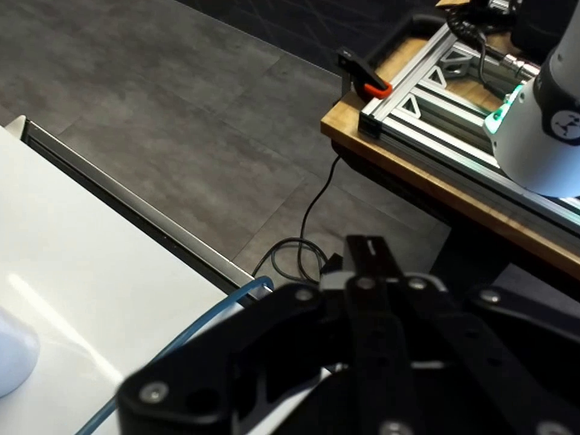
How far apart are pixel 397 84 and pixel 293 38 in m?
1.42

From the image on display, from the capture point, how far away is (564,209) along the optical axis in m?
0.57

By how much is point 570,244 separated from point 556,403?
0.59 metres

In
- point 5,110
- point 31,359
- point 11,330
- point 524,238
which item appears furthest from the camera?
point 5,110

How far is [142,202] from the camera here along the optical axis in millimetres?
564

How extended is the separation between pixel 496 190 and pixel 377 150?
6.92 inches

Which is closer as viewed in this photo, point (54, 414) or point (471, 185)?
point (54, 414)

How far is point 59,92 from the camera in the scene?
1.87 meters

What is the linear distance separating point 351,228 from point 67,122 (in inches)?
47.91

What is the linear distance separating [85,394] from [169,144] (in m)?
1.39

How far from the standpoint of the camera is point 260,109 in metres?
1.76

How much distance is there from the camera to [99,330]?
1.399 feet

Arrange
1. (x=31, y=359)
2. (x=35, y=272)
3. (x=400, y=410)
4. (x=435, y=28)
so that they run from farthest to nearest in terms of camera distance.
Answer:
(x=435, y=28), (x=35, y=272), (x=31, y=359), (x=400, y=410)

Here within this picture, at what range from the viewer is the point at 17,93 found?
1877 millimetres

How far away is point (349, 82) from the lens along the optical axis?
73.9 cm

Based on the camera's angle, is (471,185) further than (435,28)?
No

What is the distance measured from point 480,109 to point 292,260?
0.85m

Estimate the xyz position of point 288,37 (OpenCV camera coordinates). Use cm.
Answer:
(-0.7, -80.1, 197.8)

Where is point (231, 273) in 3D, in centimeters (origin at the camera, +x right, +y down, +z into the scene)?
(-6.7, 6.4, 50.4)

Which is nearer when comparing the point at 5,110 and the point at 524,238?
the point at 524,238

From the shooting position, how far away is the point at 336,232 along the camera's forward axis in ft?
4.77

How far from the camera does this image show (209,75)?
1.88 m

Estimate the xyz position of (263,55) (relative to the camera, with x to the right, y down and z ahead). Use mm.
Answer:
(-117, -701, 1921)
